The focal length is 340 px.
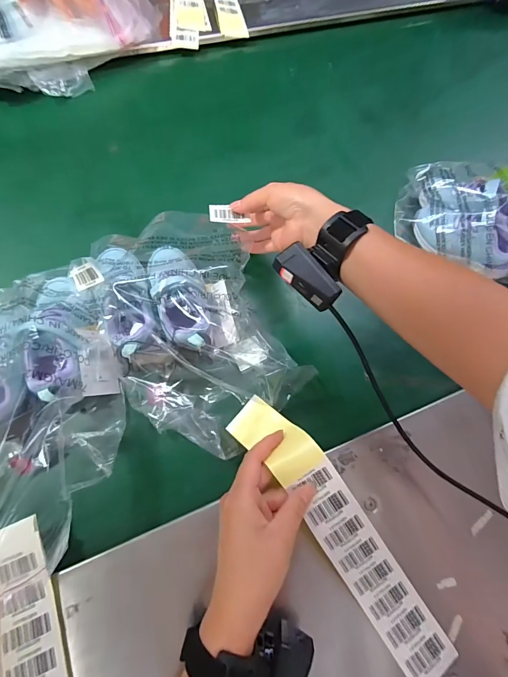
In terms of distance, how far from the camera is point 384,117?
0.592m

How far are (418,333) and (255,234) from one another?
248 millimetres

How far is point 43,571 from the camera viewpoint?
32.0cm

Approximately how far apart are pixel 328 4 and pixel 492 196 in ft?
1.879

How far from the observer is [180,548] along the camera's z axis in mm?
605

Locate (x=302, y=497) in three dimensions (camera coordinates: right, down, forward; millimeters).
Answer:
(44, 145, 326)

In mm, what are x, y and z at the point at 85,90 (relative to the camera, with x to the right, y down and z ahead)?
(-303, -448, 574)

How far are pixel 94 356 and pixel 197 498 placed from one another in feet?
0.647

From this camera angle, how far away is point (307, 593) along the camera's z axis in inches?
18.27

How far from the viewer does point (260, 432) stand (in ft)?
1.223

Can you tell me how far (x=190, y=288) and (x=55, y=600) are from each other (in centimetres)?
32.1

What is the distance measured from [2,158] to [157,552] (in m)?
0.686

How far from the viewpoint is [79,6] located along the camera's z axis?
1.810ft

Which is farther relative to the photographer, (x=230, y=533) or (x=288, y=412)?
(x=288, y=412)

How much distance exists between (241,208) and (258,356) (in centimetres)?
18.3

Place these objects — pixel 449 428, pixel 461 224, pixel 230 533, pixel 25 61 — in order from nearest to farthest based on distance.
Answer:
pixel 230 533, pixel 449 428, pixel 461 224, pixel 25 61

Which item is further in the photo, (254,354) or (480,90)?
(480,90)

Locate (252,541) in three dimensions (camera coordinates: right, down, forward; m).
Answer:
(-0.002, 0.167, 0.296)

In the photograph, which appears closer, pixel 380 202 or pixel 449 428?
pixel 449 428

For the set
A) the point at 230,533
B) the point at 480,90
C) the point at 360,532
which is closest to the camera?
the point at 230,533

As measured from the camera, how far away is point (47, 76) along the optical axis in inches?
21.41

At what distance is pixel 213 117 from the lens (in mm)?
610

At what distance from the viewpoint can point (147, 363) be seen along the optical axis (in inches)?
15.09
